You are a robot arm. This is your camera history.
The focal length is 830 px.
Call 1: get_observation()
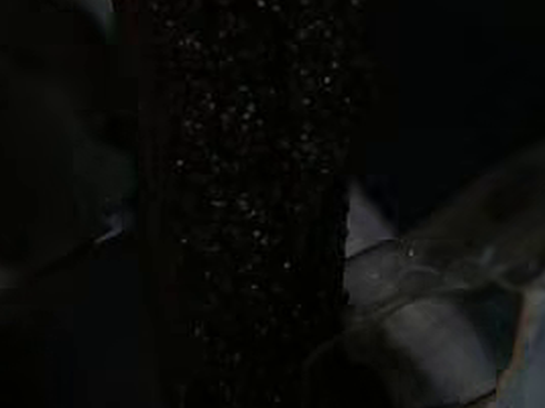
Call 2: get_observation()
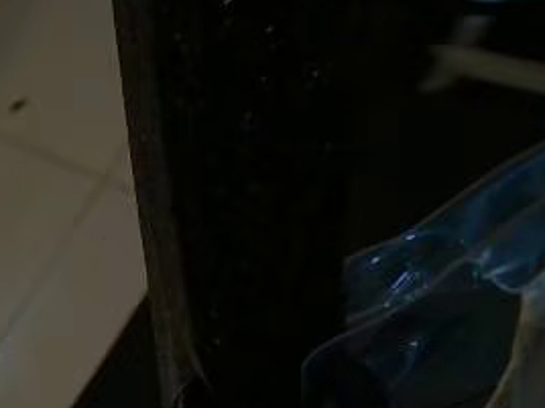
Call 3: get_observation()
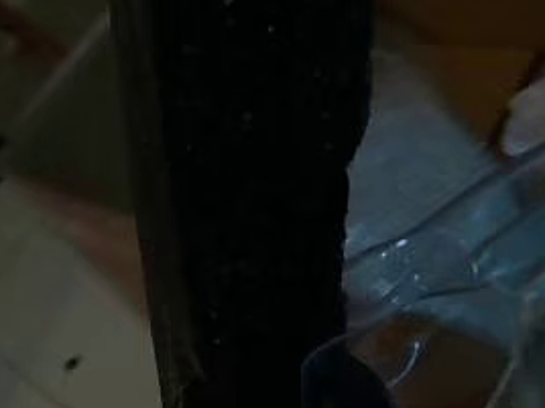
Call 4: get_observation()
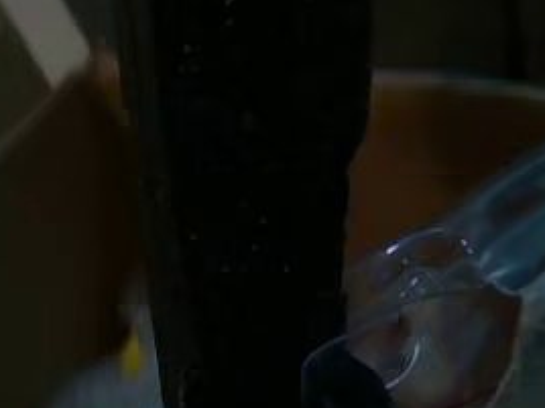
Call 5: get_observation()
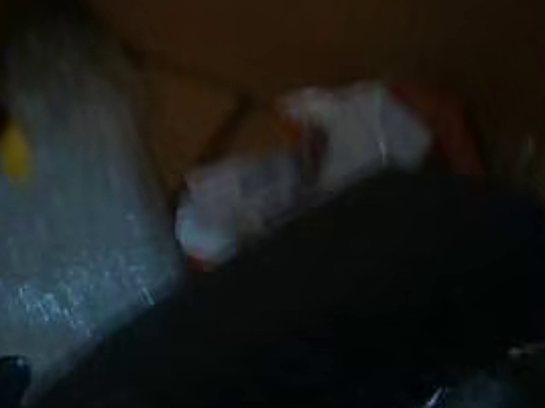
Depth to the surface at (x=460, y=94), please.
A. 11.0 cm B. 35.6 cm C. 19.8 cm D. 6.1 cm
B

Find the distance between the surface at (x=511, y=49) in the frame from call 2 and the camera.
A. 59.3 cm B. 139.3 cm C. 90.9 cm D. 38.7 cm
C

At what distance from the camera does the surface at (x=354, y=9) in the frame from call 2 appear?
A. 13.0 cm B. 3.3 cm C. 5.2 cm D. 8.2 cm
D

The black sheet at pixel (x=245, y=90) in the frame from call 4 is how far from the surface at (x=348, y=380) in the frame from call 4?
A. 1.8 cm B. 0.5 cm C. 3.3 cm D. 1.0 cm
C

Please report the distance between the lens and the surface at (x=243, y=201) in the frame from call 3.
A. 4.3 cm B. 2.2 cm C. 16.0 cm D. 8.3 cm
D

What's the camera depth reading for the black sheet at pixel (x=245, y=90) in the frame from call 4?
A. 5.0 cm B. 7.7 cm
B

